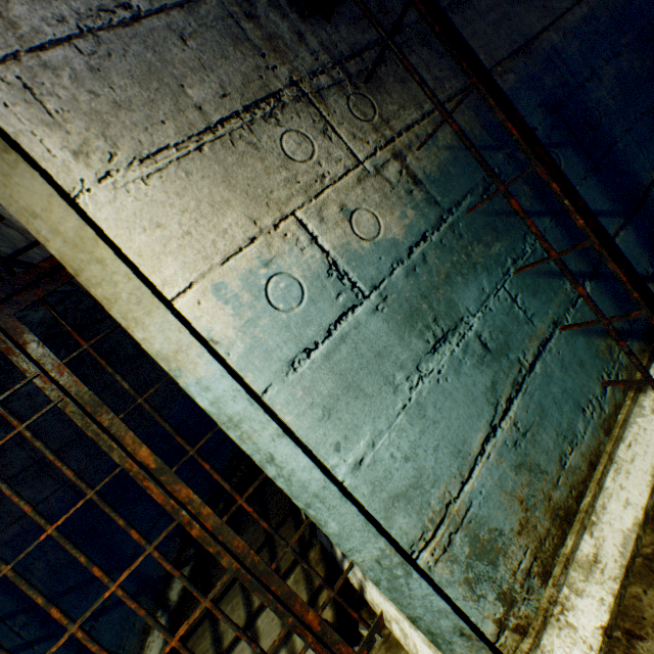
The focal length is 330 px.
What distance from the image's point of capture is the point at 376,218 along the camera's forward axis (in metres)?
1.10

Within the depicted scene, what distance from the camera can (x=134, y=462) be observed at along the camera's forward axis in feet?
4.06

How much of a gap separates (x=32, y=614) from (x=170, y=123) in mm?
3206

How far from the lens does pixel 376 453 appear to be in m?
0.94

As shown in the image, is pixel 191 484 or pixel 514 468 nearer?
pixel 514 468

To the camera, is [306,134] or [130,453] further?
[130,453]

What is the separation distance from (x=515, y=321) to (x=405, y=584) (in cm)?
95

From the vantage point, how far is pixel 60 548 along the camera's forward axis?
2.74 meters

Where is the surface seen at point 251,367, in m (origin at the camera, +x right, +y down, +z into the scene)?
(-0.20, 0.11, 0.87)

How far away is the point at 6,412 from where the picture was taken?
1148 millimetres

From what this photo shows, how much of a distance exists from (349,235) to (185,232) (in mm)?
485

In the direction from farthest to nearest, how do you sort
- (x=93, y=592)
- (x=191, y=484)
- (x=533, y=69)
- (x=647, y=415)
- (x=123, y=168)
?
(x=191, y=484) → (x=93, y=592) → (x=533, y=69) → (x=647, y=415) → (x=123, y=168)

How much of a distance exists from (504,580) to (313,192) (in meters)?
1.34

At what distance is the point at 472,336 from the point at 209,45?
1247 millimetres

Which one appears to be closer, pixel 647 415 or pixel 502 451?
pixel 502 451

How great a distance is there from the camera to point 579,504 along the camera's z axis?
3.87 feet

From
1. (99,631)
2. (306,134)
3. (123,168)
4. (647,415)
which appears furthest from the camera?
(99,631)

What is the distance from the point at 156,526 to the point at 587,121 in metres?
5.05

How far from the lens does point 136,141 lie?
862 millimetres

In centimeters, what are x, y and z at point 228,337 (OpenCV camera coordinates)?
(-26, 3, 86)

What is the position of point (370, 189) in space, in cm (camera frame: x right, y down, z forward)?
(15, -47, 111)

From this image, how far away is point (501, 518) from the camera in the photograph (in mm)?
1046

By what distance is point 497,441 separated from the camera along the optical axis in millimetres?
1099
